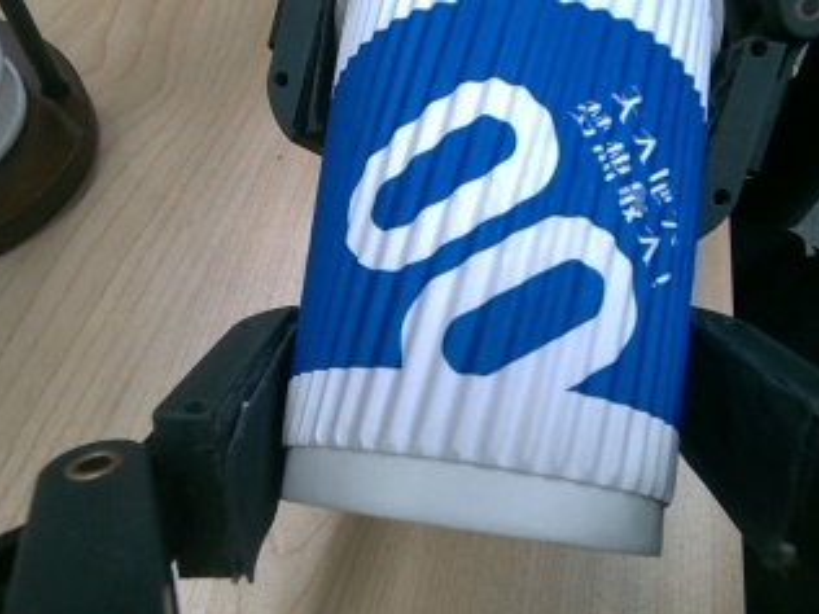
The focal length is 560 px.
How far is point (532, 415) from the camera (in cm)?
6.4
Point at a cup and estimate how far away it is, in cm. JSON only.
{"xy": [498, 260], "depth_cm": 6.6}
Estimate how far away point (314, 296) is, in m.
0.075
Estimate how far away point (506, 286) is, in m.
0.065
